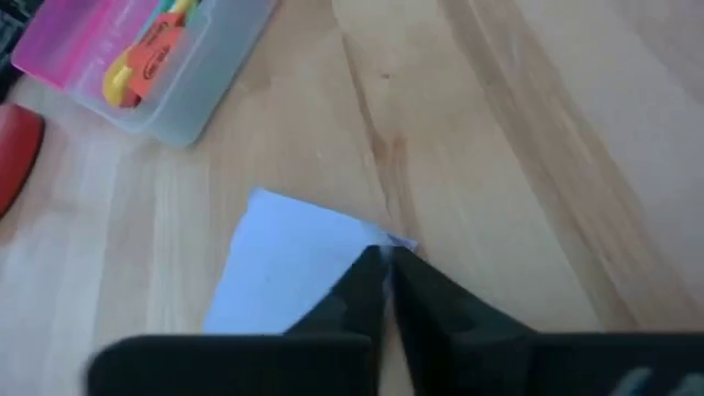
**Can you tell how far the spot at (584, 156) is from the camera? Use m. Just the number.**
0.105

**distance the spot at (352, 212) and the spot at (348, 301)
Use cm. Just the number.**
7.1

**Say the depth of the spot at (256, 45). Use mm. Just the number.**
217

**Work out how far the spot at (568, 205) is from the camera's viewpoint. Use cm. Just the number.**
10.3

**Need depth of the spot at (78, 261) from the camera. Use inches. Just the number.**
9.2

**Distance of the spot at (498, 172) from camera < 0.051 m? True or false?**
False

